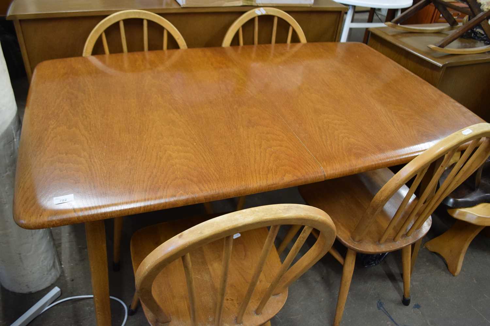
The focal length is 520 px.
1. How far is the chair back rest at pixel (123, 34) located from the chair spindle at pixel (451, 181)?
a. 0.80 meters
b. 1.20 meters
b. 1.20 meters
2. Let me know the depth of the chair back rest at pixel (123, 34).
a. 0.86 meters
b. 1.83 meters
b. 1.83 meters
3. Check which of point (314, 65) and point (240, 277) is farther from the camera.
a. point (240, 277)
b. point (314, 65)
b. point (314, 65)
